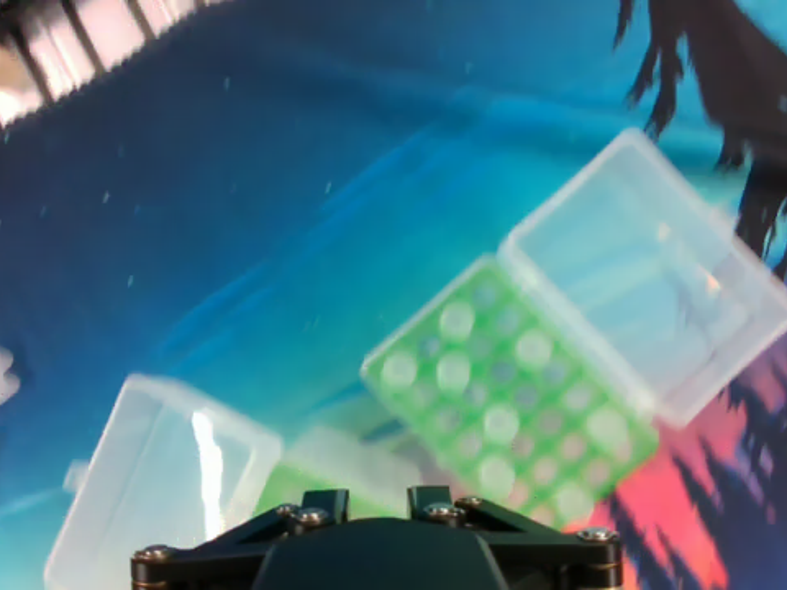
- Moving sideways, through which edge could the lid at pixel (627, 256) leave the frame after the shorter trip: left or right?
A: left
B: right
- B
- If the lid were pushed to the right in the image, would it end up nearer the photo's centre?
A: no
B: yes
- A
